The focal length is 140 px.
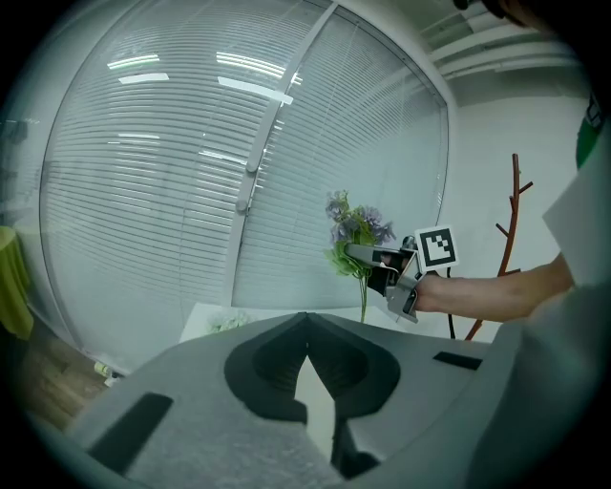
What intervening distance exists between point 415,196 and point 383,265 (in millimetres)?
678

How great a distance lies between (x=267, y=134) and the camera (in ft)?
1.140

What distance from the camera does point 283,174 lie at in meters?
0.407

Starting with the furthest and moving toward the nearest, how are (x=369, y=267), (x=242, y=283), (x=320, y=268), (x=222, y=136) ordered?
(x=320, y=268), (x=242, y=283), (x=222, y=136), (x=369, y=267)

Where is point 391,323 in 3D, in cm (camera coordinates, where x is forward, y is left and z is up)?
(57.6, -40.8, -38.5)

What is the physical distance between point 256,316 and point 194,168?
0.485 m

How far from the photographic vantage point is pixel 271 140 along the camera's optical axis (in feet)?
1.202

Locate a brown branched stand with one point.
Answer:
(511,238)

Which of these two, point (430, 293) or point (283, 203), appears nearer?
point (430, 293)

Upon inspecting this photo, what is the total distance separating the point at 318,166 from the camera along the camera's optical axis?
43.8 centimetres

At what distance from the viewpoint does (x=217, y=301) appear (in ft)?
1.369

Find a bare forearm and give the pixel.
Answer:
(495, 292)

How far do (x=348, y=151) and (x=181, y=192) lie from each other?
0.549 meters

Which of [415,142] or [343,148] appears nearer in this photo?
[343,148]

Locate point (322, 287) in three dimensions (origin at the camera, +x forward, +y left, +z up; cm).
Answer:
(56.5, -6.4, -18.3)

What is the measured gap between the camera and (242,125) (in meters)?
0.319

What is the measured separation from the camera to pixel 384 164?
0.524m

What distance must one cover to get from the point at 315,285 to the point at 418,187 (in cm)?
74.5

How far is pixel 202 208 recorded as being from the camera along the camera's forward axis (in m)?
0.345
